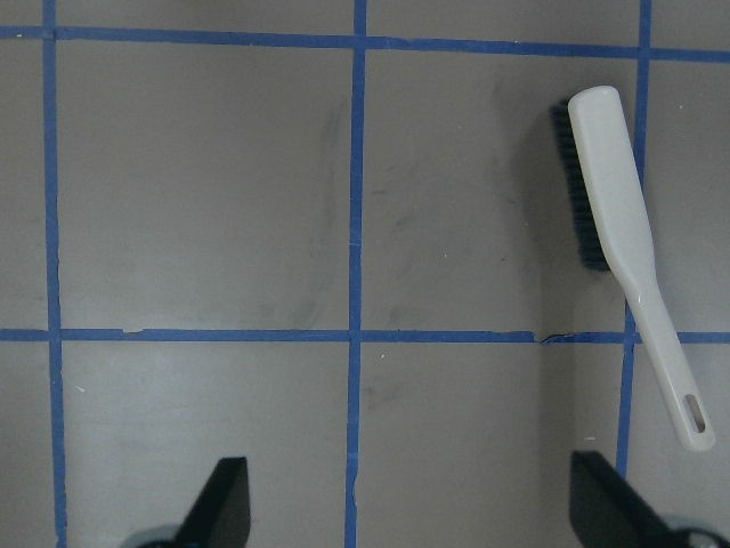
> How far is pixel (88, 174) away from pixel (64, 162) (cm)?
2.0 cm
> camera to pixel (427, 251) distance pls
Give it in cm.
43.9 cm
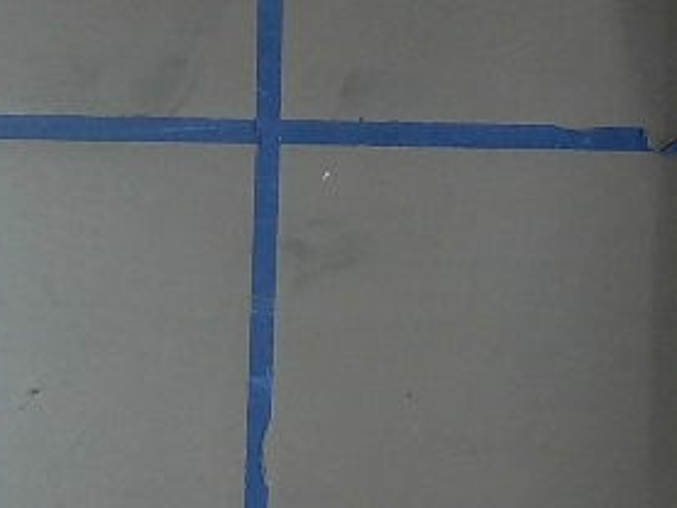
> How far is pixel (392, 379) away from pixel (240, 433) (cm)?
6.7 cm
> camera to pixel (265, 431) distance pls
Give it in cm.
47.5 cm
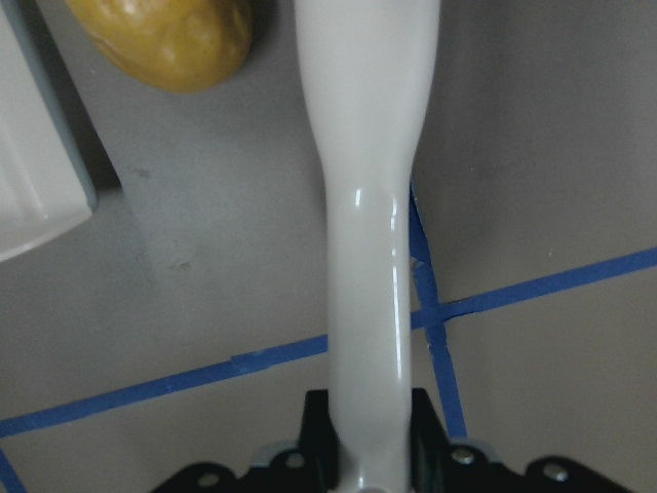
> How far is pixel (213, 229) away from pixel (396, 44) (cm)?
12.0 cm
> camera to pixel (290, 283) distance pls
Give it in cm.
22.3 cm
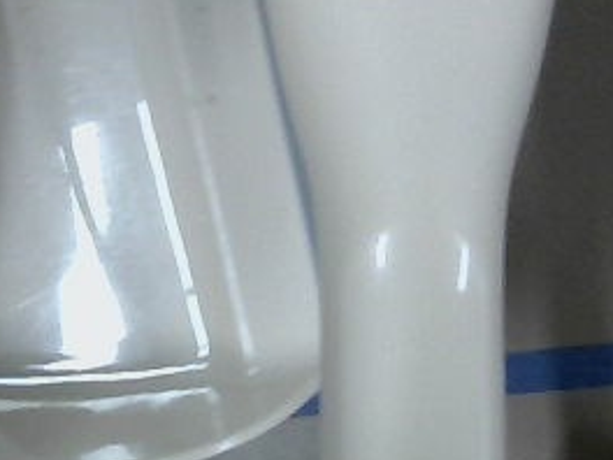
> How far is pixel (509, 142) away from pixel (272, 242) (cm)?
9.3 cm
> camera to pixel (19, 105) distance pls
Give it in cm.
22.5 cm
